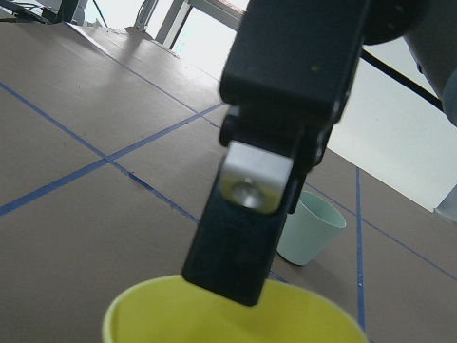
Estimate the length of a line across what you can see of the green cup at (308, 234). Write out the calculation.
Real size: about 10.0 cm
Edges: (292, 262), (328, 202)
Size in the image = sqrt((328 - 292)^2 + (262 - 202)^2) = 70 px
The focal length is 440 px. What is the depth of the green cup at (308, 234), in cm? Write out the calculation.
Depth = focal length * real size / size in the image = 440 * 10.0 / 70 = 62.9 cm
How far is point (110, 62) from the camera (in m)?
0.97
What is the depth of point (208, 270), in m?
0.14
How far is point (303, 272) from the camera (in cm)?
61.2
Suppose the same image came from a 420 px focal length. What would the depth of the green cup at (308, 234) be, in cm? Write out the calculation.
Depth = focal length * real size / size in the image = 420 * 10.0 / 70 = 60.0 cm
